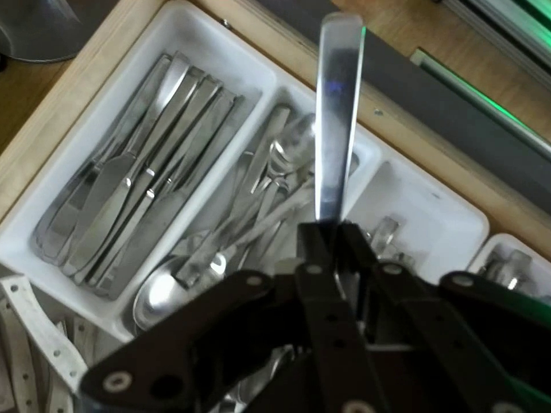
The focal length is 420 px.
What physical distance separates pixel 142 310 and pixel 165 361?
0.933ft

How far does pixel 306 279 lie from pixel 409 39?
35.8 centimetres

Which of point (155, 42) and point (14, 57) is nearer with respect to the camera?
point (155, 42)

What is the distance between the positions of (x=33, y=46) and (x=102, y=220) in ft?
3.083

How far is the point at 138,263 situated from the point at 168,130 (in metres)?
0.130

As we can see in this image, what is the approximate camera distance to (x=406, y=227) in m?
0.439

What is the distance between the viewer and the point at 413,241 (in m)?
0.440

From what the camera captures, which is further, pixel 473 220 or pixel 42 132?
pixel 473 220

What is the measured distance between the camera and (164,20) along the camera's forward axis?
0.374 meters

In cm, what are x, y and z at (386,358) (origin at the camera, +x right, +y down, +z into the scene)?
(2.5, 3.4, 9.5)

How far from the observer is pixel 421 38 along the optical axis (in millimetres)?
412

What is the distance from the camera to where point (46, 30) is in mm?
1080

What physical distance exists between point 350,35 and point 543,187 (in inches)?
10.94

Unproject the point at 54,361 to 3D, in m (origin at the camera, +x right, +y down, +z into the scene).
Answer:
(-0.189, 0.133, 0.348)

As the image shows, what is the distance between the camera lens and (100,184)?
38.6 centimetres

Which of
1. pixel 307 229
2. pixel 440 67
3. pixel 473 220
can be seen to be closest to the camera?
pixel 307 229

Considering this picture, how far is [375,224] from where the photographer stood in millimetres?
436

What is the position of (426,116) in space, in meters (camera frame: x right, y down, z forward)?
(0.119, -0.071, 0.343)

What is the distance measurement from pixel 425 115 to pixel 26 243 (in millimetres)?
366

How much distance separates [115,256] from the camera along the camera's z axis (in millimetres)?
392

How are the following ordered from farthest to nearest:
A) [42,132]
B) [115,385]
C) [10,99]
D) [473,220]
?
[10,99], [473,220], [42,132], [115,385]

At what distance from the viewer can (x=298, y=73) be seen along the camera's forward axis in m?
0.384

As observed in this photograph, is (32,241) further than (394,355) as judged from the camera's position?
Yes
